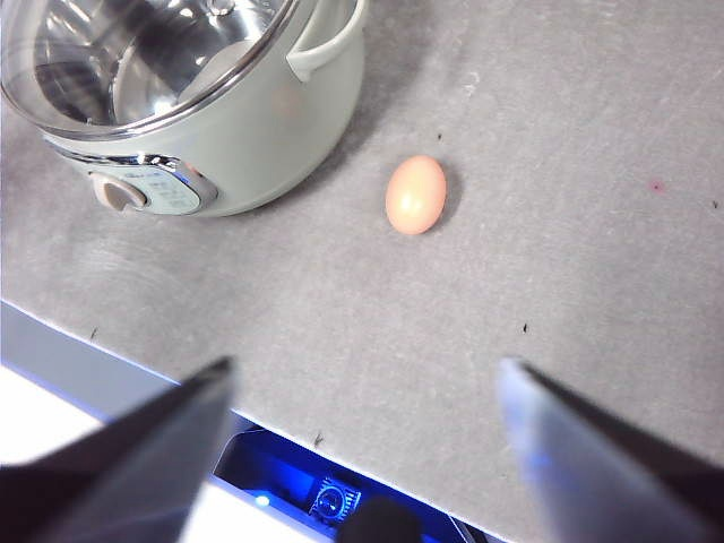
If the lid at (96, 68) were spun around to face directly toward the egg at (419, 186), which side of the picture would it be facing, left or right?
Right
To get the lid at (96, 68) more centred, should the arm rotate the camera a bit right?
No
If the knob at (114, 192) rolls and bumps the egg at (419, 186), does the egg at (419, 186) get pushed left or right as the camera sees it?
Right
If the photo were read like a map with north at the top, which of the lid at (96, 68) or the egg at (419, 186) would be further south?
The egg
